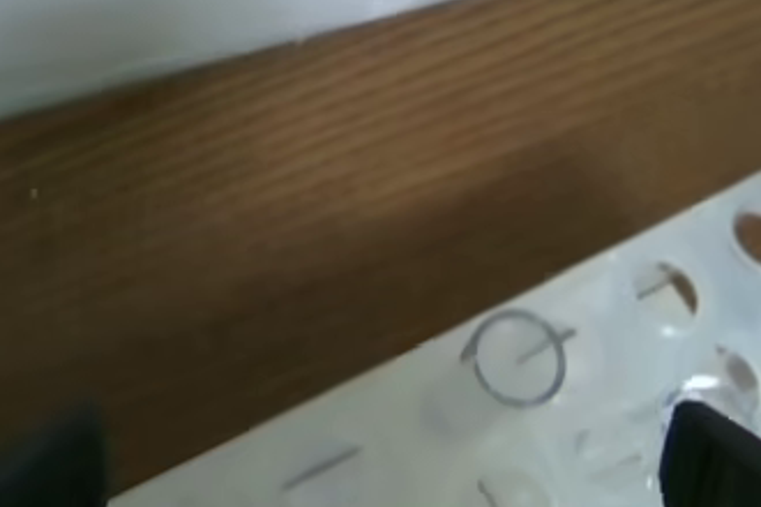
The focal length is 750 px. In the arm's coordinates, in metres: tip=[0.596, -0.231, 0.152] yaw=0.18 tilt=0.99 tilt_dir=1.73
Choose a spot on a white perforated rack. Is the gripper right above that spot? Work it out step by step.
White perforated rack: at (460, 471)
Going straight down, the gripper lands at: (371, 503)
Gap right in the image ≈ 0.019 m
Gap up in the image ≈ 0.007 m
Image right, in the arm's axes = (cos(yaw), sin(yaw)) = (cos(0.18), sin(0.18)) = (0.984, 0.179)
Image up, in the arm's axes = (-sin(yaw), cos(yaw)) = (-0.179, 0.984)
Move = gap right × image right + gap up × image up = 0.019 × (0.984, 0.179) + 0.007 × (-0.179, 0.984) = (0.017, 0.010) m
Target = tip + move = (0.596, -0.231) + (0.017, 0.010) = (0.613, -0.221) m
Distance to move = √(0.017² + 0.010²) = 0.01972 m
Lined up (within 0.02 m)? 0.01972 < 0.02, so yes
